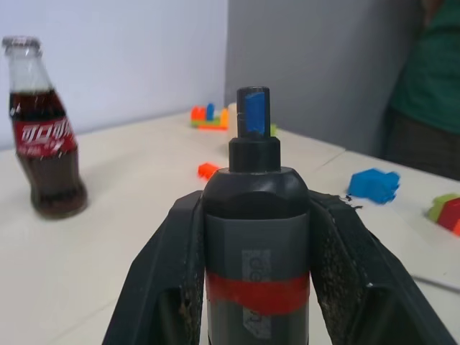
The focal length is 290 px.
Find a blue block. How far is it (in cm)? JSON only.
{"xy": [374, 185], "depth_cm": 38.6}
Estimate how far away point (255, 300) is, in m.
0.082
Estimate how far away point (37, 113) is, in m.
0.281
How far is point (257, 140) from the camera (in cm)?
8.0
